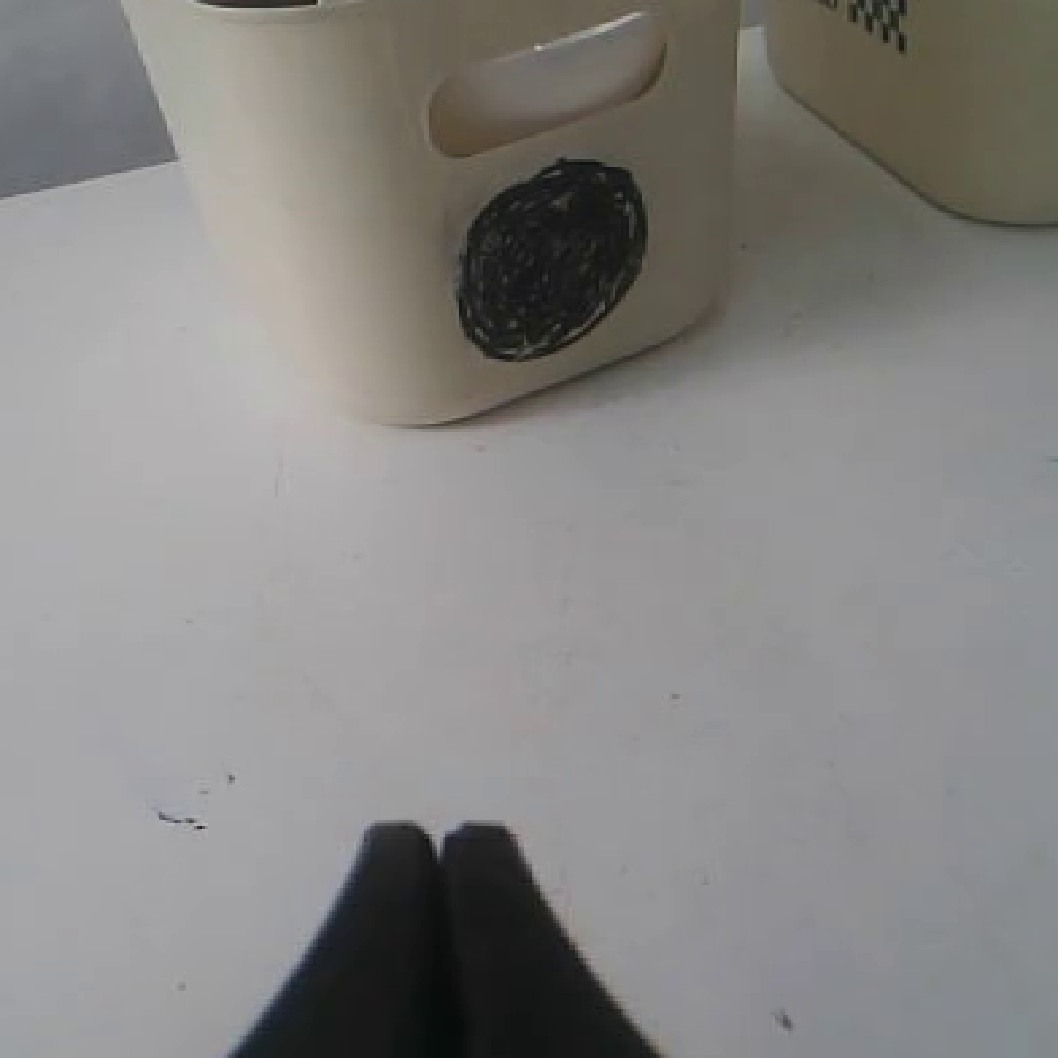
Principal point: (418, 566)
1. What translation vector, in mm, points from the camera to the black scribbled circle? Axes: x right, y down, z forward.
43, -99, 432
